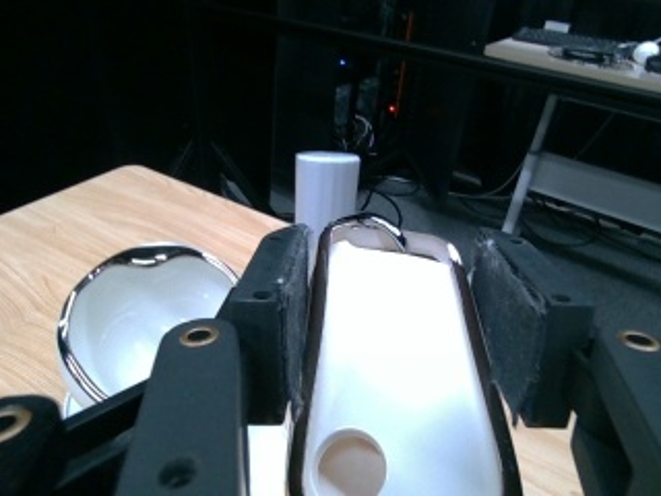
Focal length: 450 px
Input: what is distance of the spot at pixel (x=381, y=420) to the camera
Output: about 7.8 centimeters
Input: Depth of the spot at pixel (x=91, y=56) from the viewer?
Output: about 114.1 centimeters
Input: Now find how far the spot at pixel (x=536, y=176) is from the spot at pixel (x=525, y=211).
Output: about 42.0 centimeters
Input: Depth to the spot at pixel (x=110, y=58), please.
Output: about 118.5 centimeters
